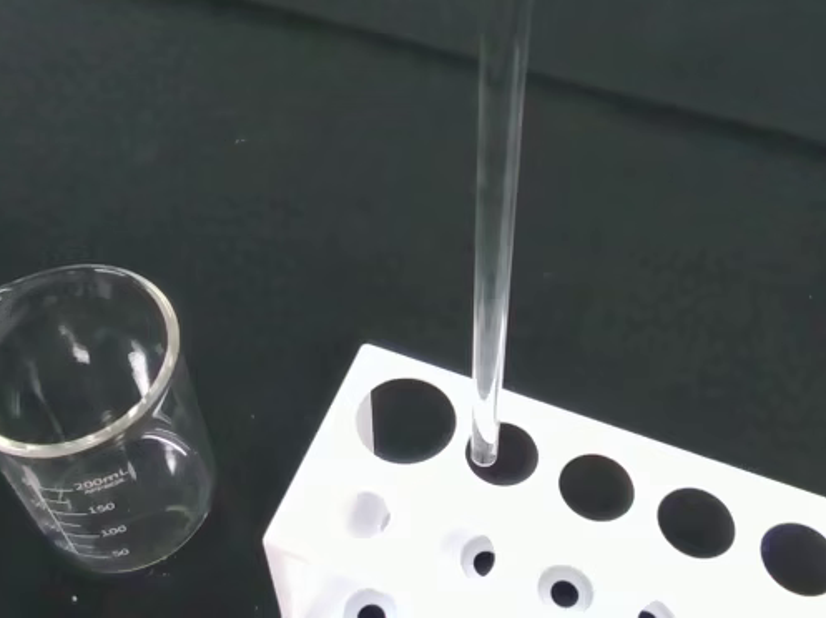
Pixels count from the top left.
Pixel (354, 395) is 9cm above the tabletop.
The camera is 36cm above the tabletop.
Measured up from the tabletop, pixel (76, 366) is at 6cm.
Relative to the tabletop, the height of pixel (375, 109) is 0cm.
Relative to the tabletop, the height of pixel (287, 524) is 9cm.
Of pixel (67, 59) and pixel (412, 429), pixel (67, 59) is lower.
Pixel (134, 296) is 9cm above the tabletop.
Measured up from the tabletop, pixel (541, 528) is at 9cm.
